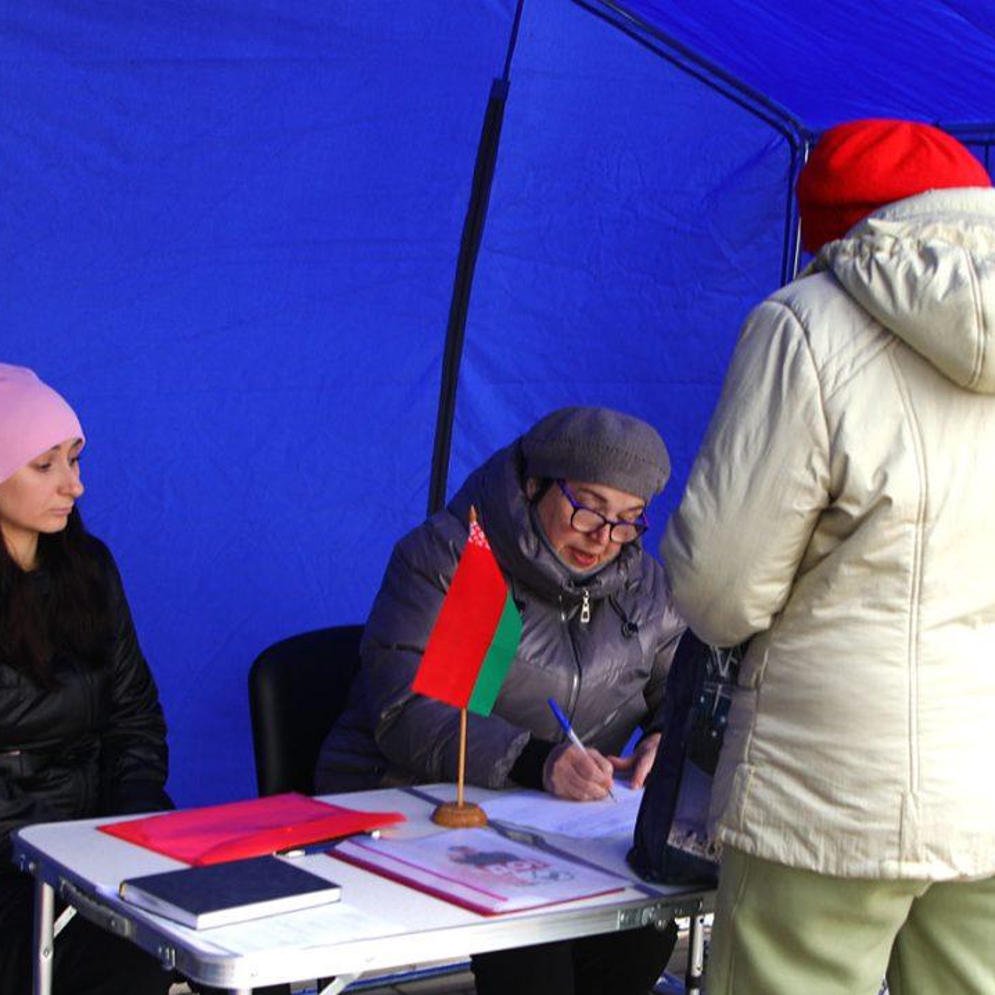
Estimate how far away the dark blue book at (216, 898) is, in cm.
222.9
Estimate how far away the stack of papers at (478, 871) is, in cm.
242.4
